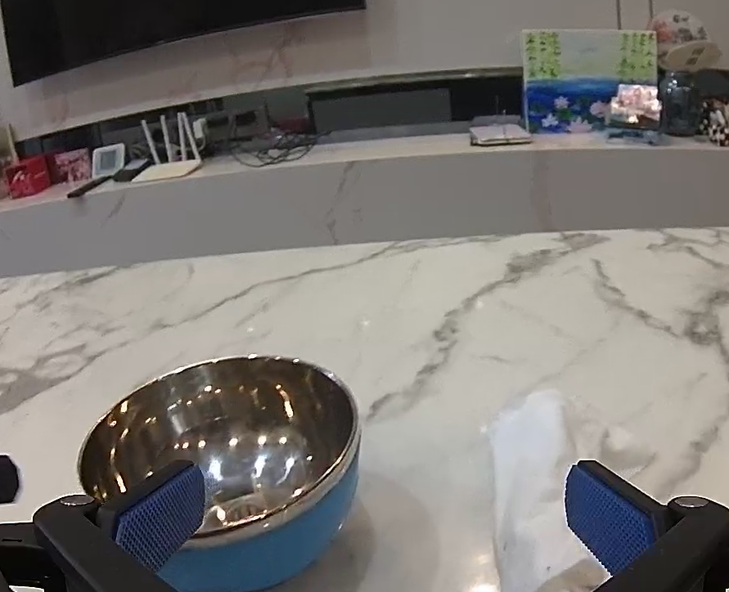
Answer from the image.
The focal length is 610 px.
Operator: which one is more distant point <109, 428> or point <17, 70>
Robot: That's point <17, 70>.
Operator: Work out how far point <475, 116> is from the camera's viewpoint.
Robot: Estimated at 1.66 meters.
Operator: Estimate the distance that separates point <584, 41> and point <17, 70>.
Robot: The distance is about 1.74 meters.
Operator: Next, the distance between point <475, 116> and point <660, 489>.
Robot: About 1.53 meters, straight-line.
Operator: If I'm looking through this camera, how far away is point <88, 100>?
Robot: Its depth is about 1.77 meters.
